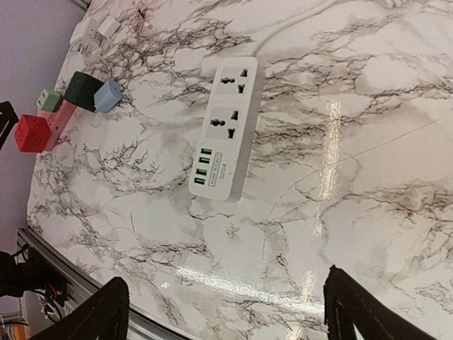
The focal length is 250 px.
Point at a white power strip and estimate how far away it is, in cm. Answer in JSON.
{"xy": [222, 155], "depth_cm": 24.4}
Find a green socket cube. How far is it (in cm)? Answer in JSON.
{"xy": [49, 102], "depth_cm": 39.3}
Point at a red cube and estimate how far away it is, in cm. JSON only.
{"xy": [32, 134], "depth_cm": 38.6}
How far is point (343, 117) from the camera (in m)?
0.226
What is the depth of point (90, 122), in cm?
40.6
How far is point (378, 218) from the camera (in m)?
0.197
